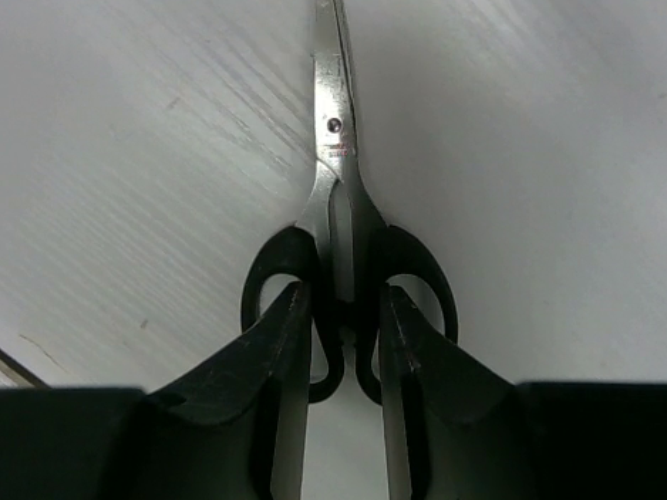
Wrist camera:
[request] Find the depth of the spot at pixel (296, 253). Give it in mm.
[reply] Estimated at 145 mm.
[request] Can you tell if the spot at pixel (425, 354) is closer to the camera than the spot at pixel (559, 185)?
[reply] yes
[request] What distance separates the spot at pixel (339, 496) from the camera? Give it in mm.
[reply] It's roughly 184 mm from the lens.
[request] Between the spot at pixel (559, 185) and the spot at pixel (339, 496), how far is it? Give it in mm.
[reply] Approximately 120 mm.
